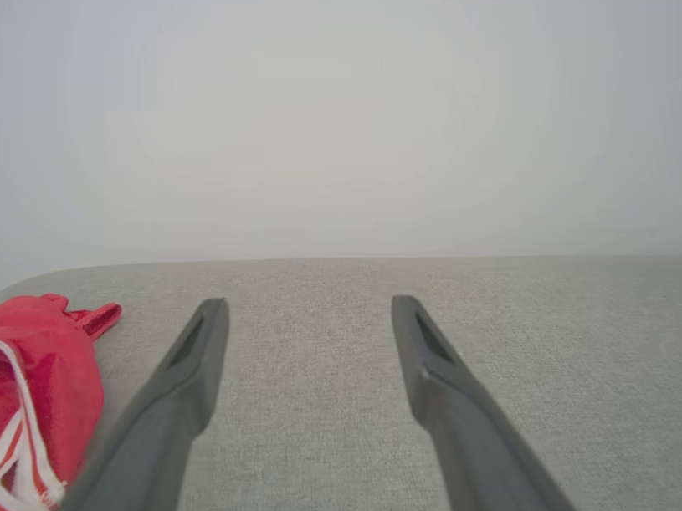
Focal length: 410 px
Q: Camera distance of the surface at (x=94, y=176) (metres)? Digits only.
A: 0.525
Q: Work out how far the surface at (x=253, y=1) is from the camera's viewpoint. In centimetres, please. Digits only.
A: 42.6
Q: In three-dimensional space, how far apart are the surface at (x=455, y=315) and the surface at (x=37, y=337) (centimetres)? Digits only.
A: 29.4
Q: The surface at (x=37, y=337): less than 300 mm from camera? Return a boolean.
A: True
